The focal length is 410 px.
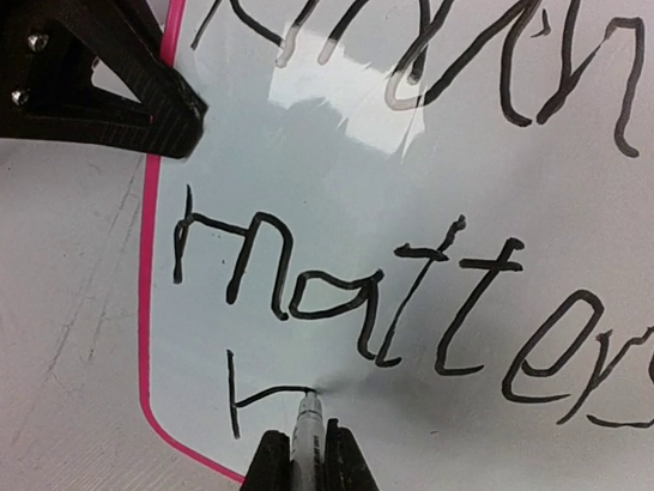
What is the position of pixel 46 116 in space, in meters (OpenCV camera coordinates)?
(-0.095, -0.044, 0.113)

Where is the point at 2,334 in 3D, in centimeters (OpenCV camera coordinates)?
(-24.6, 7.0, 24.3)

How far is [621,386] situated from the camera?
0.376 feet

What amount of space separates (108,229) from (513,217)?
0.30m

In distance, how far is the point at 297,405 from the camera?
0.16 meters

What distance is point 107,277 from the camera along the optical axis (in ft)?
0.91

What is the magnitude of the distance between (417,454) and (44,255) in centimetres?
30.9

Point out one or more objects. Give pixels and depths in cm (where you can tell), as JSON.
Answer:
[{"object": "whiteboard", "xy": [410, 180], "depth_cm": 11.6}, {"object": "black marker", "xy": [309, 429]}]

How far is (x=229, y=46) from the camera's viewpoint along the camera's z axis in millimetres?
117

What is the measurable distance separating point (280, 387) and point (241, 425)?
36mm

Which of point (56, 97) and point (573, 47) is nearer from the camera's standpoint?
point (573, 47)

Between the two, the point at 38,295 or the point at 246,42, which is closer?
the point at 246,42

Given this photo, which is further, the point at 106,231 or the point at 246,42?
the point at 106,231

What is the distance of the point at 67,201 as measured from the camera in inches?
12.46

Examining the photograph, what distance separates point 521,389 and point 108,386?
23.7cm

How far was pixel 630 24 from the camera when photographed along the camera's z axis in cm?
8.1

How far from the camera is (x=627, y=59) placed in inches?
3.35

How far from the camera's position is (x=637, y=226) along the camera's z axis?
3.88 inches
